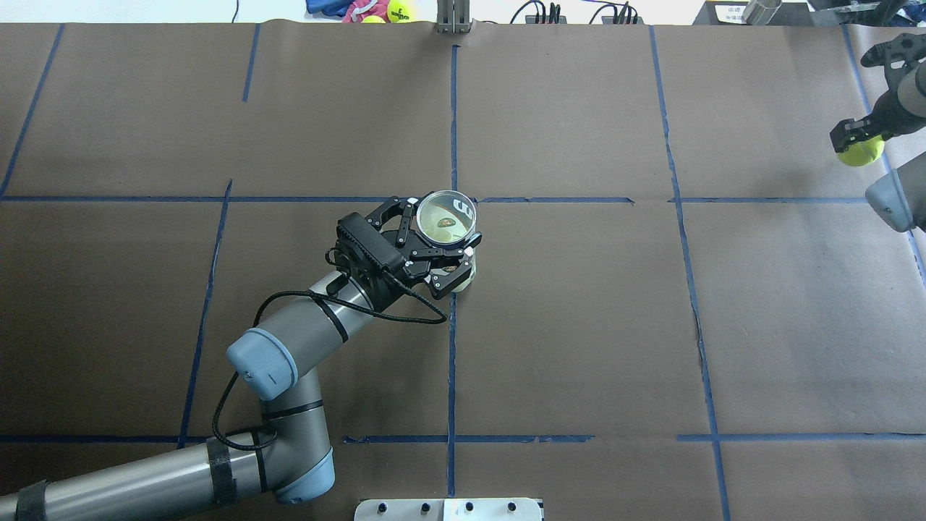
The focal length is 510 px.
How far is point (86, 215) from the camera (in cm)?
88.1
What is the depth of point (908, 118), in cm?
72.2
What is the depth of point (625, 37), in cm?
102.8
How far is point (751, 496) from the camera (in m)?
0.733
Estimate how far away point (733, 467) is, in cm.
74.3
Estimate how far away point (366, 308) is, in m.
0.582
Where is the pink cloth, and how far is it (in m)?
(380, 9), 1.148 m
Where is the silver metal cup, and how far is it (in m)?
(757, 12), 1.075 m
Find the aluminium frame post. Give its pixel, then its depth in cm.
(453, 17), 99.4 cm
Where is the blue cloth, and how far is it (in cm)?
(339, 7), 117.0 cm
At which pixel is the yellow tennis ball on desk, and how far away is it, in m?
(398, 11), 1.123 m
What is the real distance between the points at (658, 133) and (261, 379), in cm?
79.7
